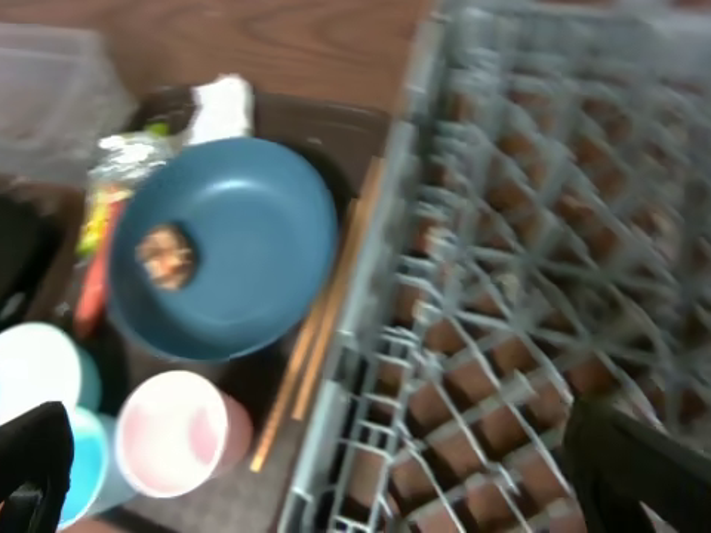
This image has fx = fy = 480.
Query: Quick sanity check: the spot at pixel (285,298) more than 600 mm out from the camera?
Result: No.
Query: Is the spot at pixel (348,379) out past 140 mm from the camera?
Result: Yes.
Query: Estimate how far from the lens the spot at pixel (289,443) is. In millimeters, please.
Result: 372 mm.
